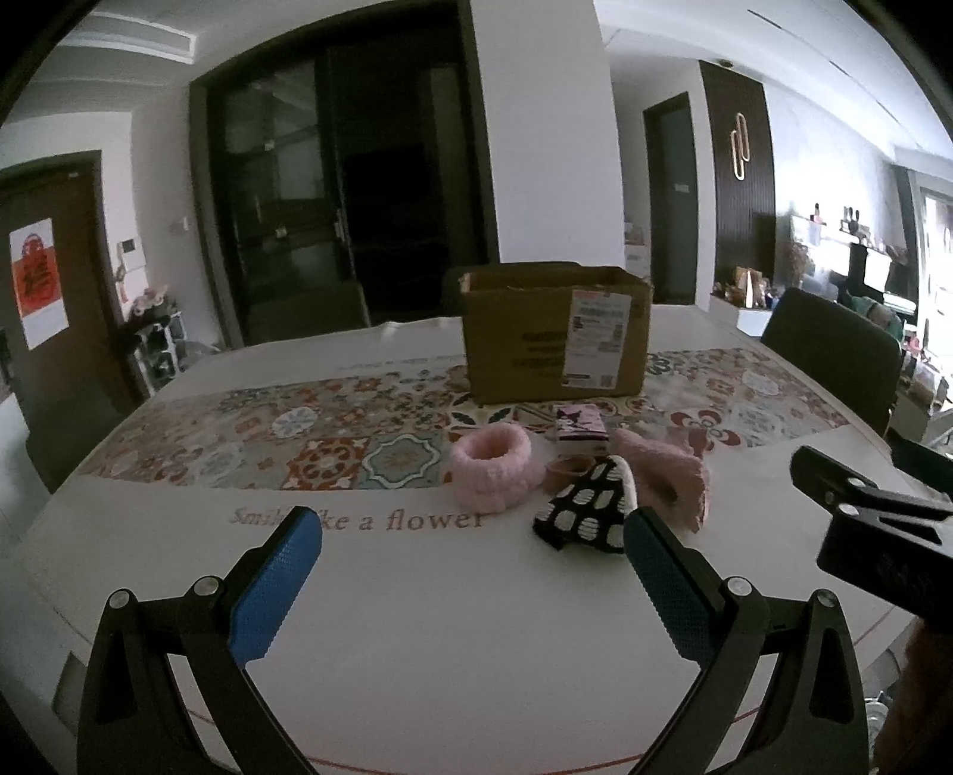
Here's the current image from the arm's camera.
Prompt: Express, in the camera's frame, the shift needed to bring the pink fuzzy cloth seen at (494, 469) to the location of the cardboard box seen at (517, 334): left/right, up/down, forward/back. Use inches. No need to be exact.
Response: 1 inch right, 5 inches up and 5 inches forward

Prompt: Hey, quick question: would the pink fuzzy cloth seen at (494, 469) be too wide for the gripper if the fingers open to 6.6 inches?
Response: nope

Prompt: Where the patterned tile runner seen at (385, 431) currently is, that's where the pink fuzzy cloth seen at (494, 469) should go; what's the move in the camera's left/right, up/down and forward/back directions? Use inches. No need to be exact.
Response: 5 inches left, 1 inch up and 6 inches forward

